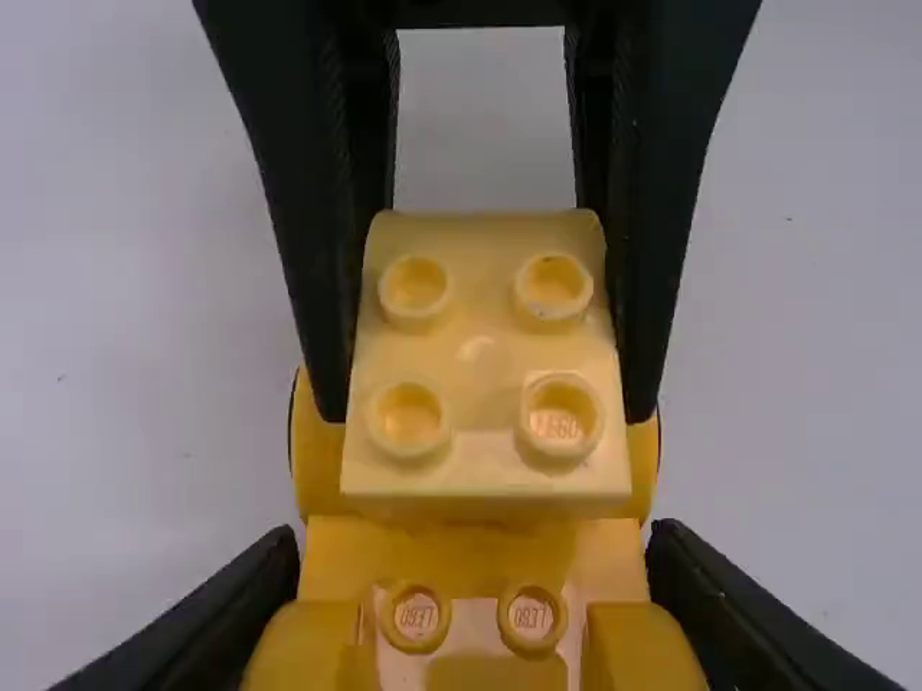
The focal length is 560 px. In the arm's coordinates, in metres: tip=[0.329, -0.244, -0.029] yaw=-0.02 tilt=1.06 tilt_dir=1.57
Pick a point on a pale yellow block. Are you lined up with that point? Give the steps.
Pale yellow block: at (476, 353)
Going straight down, the gripper lands at: (476, 554)
Gap right in the picture ≈ 0.002 m
Gap up in the picture ≈ 0.015 m
Picture right, in the arm's axes = (cos(yaw), sin(yaw)) = (cos(-0.02), sin(-0.02)) = (1.000, -0.020)
Picture up, in the arm's axes = (-sin(yaw), cos(yaw)) = (0.020, 1.000)
Move = gap right * picture right + gap up * picture up = 0.002 * (1.000, -0.020) + 0.015 * (0.020, 1.000) = (0.002, 0.015) m
New position = tip + move = (0.329, -0.244) + (0.002, 0.015) = (0.331, -0.229) m
Length of the move = sqrt(0.002^2 + 0.015^2) = 0.015 m
Lined up (within 0.02 m)? 0.015 < 0.02, so yes
